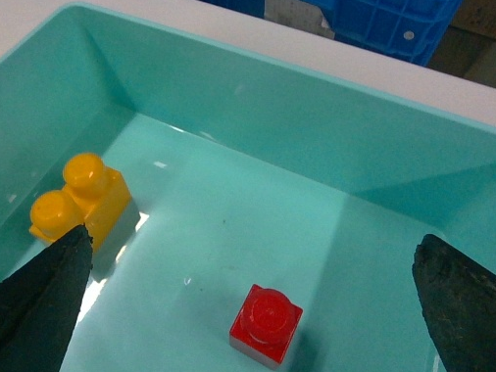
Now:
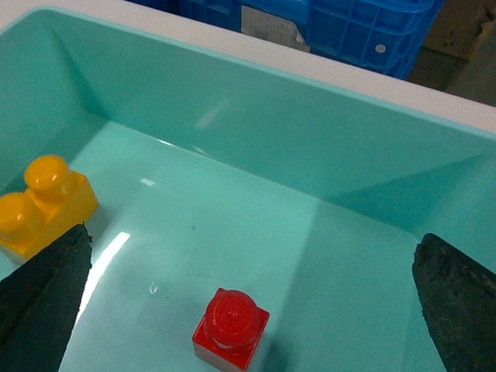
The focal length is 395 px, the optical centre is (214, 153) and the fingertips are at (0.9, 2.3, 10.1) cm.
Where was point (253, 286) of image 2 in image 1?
[284, 280]
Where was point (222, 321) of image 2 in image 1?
[259, 319]
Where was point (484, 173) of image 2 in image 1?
out of view
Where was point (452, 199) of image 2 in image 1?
[484, 200]
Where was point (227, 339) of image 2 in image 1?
[264, 335]
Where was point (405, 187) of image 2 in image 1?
[436, 186]
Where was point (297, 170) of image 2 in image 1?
[325, 166]
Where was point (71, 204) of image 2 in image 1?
[107, 199]
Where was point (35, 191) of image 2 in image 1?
[74, 188]
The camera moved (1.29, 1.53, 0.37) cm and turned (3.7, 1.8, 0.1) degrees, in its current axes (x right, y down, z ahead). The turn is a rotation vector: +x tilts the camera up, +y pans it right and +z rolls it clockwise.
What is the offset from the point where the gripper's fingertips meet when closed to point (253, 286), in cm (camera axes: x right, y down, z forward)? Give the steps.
In image 1: (284, 280)
Lens distortion: small
Without the rotation = (284, 280) rotated by (-3.7, -1.8, -0.1) degrees = (273, 308)
Disparity in y = 308 - 286 = 22 px
Pixels from centre = 308 - 153 = 155 px
Depth = (focal length × move down - pixels from centre × move ahead) / disparity = (395 × 1.53 - 155 × 0.37) / 22 = (604.35 - 57.35) / 22 = 547 / 22 = 24.9 cm
Right of the camera = (x - centre x) × depth / focal length = (253 - 214) × 24.9 / 395 = 2.5 cm
Down from the camera = (y - centre y) × depth / focal length = (286 - 153) × 24.9 / 395 = 8.4 cm
From the fingertips = (right, down, depth) - fingertips = (2.5, 8.4, 24.9) - (0.9, 2.3, 10.1) = (1.6, 6.1, 14.8) cm
Between the fingers? no
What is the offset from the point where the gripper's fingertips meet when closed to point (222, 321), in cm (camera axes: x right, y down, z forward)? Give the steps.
In image 1: (259, 319)
Lens distortion: small
Without the rotation = (259, 319) rotated by (-3.7, -1.8, -0.1) degrees = (248, 349)
Disparity in y = 349 - 321 = 28 px
Pixels from centre = 349 - 153 = 196 px
Depth = (focal length × move down - pixels from centre × move ahead) / disparity = (395 × 1.53 - 196 × 0.37) / 28 = (604.35 - 72.52) / 28 = 531.83 / 28 = 19.0 cm
Right of the camera = (x - centre x) × depth / focal length = (222 - 214) × 19.0 / 395 = 0.4 cm
Down from the camera = (y - centre y) × depth / focal length = (321 - 153) × 19.0 / 395 = 8.1 cm
From the fingertips = (right, down, depth) - fingertips = (0.4, 8.1, 19.0) - (0.9, 2.3, 10.1) = (-0.5, 5.8, 8.9) cm
Between the fingers? no
